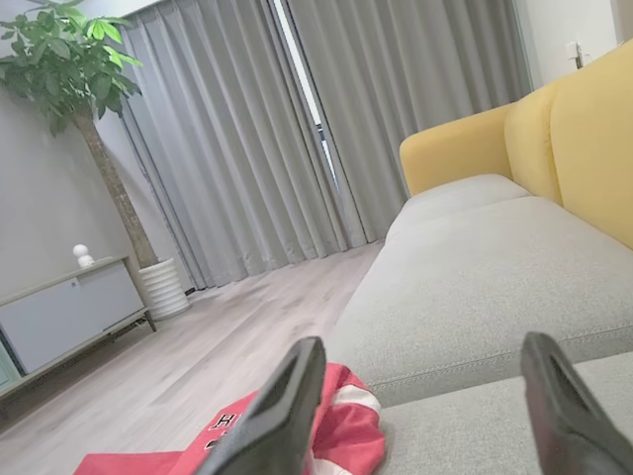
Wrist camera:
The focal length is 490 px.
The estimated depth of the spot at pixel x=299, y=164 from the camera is 3.82 meters.
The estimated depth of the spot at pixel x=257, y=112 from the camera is 3.84 meters.
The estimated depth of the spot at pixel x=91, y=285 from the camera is 2.81 meters.
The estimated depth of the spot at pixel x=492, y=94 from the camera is 3.37 meters.
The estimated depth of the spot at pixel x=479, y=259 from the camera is 0.87 meters.
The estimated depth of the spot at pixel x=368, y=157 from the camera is 3.68 meters.
